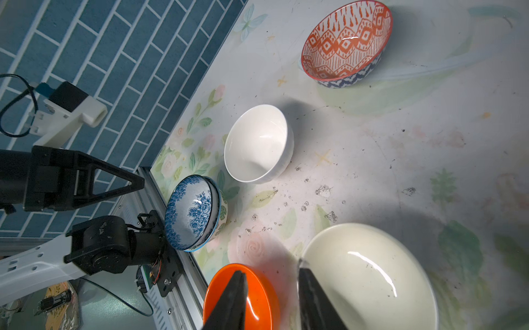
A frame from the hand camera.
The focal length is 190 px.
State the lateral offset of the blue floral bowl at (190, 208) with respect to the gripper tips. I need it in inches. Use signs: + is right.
-5.9
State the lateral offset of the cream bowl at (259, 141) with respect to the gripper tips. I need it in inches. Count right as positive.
-0.5
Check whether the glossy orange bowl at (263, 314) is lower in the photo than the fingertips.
yes
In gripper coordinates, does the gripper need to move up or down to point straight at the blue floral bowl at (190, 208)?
down
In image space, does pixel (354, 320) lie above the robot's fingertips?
no
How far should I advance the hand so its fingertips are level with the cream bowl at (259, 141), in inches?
10.1
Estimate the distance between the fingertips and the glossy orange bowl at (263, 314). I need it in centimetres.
21.1
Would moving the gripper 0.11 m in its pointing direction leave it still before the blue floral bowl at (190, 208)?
yes
